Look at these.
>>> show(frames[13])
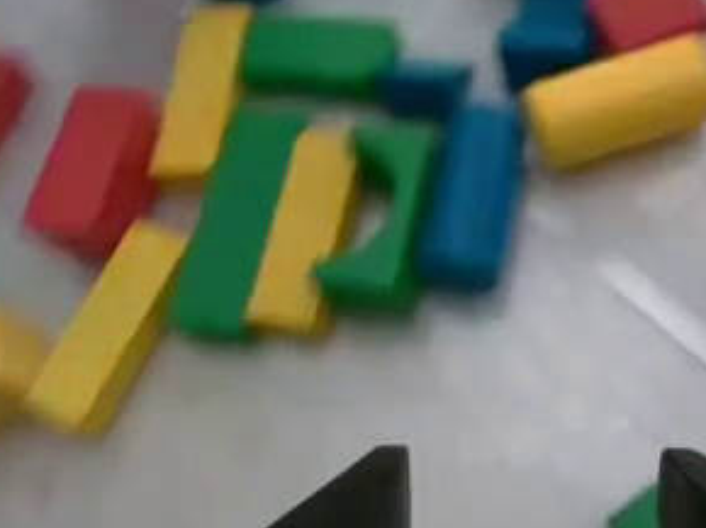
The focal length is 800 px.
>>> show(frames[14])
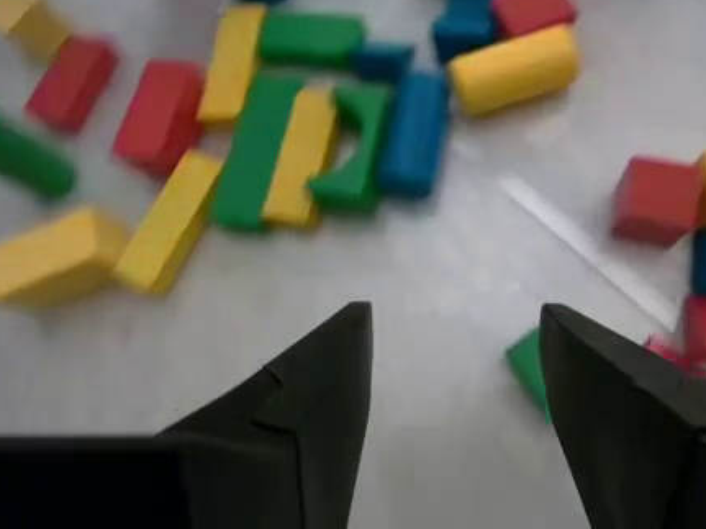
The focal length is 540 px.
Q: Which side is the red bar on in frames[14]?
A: Left
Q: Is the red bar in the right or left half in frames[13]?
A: Left
